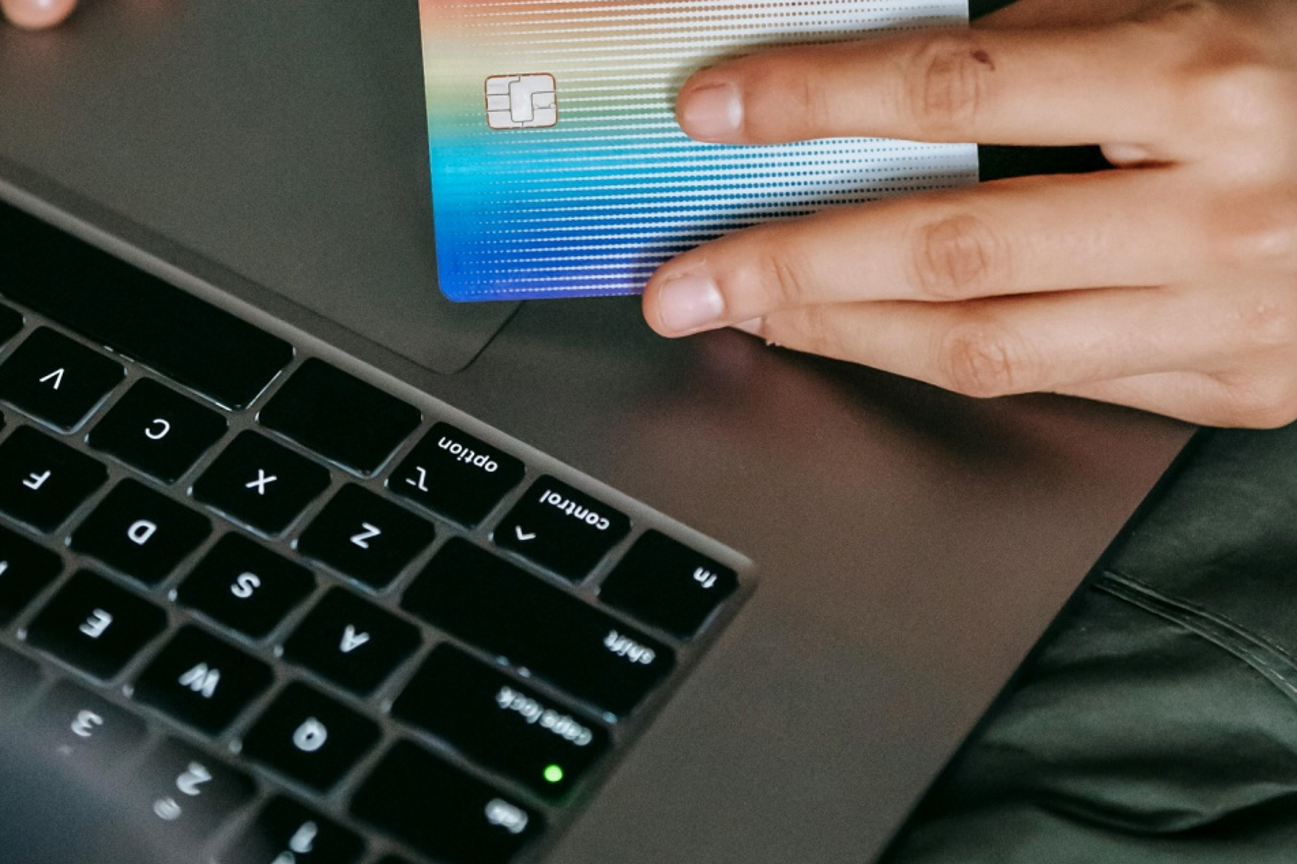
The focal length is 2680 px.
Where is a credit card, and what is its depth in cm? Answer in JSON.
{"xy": [612, 89], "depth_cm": 42.2}
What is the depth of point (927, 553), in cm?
40.9
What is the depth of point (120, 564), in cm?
40.1
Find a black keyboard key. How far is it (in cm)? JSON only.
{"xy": [30, 258], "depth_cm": 43.1}
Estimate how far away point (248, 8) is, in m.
0.46
